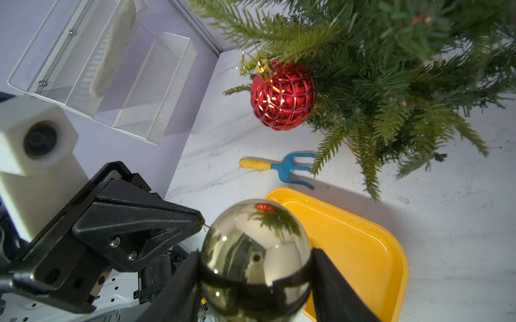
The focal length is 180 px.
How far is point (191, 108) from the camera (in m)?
0.752
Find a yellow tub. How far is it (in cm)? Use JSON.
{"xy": [364, 251], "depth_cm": 32.4}
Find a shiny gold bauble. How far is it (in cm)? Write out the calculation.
Location: (255, 254)
Endpoints: (201, 260), (308, 260)
Size in pixels = 308 − 201 = 107 px
Physical size ≈ 4.9 cm
Depth = focal length × physical size ÷ size in pixels = 180 × 4.9 ÷ 107 = 8.2 cm
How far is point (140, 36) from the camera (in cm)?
57.4
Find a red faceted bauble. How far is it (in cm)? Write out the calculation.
Location: (282, 95)
Endpoints: (250, 90), (314, 101)
Size in pixels = √((314 − 250)² + (101 − 90)²) = 65 px
Physical size ≈ 5.4 cm
Depth = focal length × physical size ÷ size in pixels = 180 × 5.4 ÷ 65 = 15.0 cm
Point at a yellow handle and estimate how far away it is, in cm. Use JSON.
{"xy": [248, 163], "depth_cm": 50.8}
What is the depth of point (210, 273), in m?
0.079
